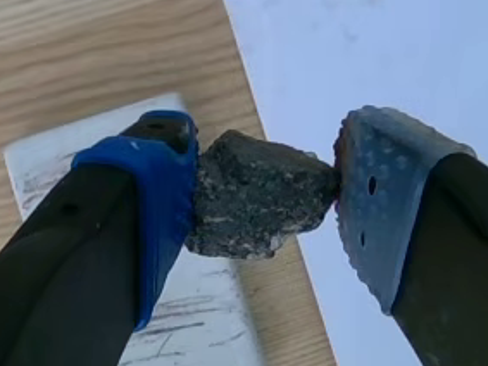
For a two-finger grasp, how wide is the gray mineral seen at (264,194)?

about 1.0 in

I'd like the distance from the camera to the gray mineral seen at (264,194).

about 5.1 in

